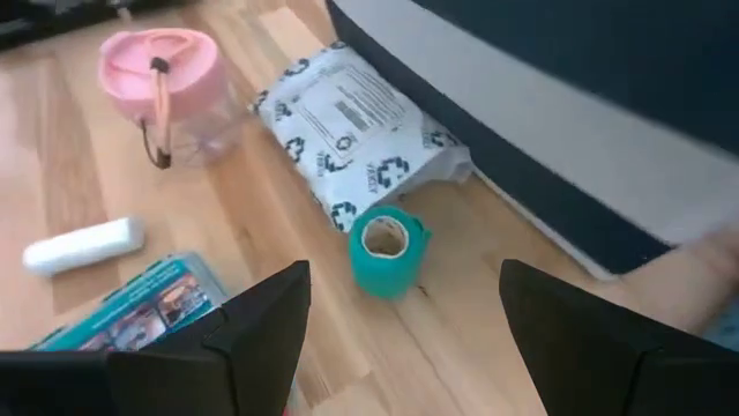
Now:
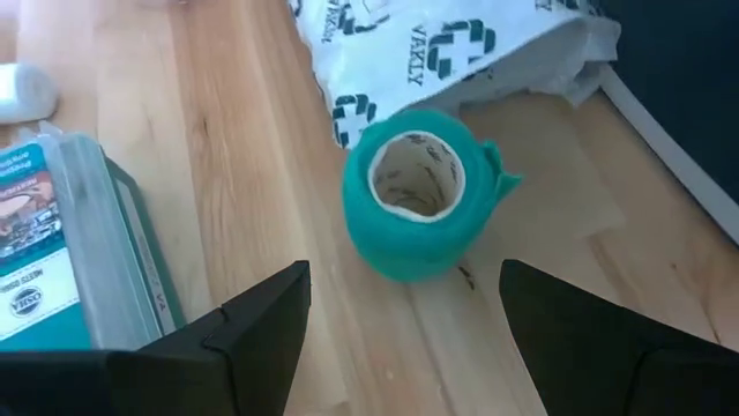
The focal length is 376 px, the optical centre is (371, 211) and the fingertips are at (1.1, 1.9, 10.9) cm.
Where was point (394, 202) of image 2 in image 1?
[377, 251]
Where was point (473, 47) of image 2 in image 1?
[399, 170]
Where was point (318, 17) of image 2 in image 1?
[311, 163]
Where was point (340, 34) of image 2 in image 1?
[327, 171]
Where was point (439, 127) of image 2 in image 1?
[390, 212]
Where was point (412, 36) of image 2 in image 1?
[367, 168]
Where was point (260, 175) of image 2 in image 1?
[289, 255]
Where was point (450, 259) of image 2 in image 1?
[411, 279]
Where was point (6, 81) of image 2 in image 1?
[121, 229]
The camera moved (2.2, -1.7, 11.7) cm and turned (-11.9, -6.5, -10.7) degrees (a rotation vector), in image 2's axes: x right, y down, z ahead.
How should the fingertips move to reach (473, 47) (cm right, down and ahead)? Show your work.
Match in image 1: (399, 170)
Lens distortion: small
Corrected for the turn = (399, 170) rotated by (11.9, 6.5, 10.7) degrees = (460, 98)
Disparity in y = 98 - 47 = 51 px
Pixels from centre = 98 - 211 = -113 px
Depth = (focal length · move down - pixels from centre · move ahead) / disparity = (376 · (-1.7) - (-113) · 11.7) / 51 = (-639.2 - (-1322.1)) / 51 = 682.9 / 51 = 13.4 cm
Right of the camera = (x - centre x) · depth / focal length = (473 - 371) · 13.4 / 376 = 3.6 cm
Down from the camera = (y - centre y) · depth / focal length = (47 - 211) · 13.4 / 376 = -5.8 cm
Offset = (right, down, depth) - fingertips = (3.6, -5.8, 13.4) - (1.1, 1.9, 10.9) = (2.5, -7.7, 2.5) cm
Is that point where the fingertips would close? no
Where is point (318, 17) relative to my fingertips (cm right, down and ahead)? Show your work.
Match in image 1: (311, 163)
Lens distortion: small
Corrected for the turn = (311, 163) rotated by (11.9, 6.5, 10.7) degrees = (370, 75)
Disparity in y = 75 - 17 = 58 px
Pixels from centre = 75 - 211 = -136 px
Depth = (focal length · move down - pixels from centre · move ahead) / disparity = (376 · (-1.7) - (-136) · 11.7) / 58 = (-639.2 - (-1591.2)) / 58 = 952 / 58 = 16.4 cm
Right of the camera = (x - centre x) · depth / focal length = (318 - 371) · 16.4 / 376 = -2.3 cm
Down from the camera = (y - centre y) · depth / focal length = (17 - 211) · 16.4 / 376 = -8.5 cm
Offset = (right, down, depth) - fingertips = (-2.3, -8.5, 16.4) - (1.1, 1.9, 10.9) = (-3.4, -10.4, 5.5) cm
Is that point where the fingertips would close? no
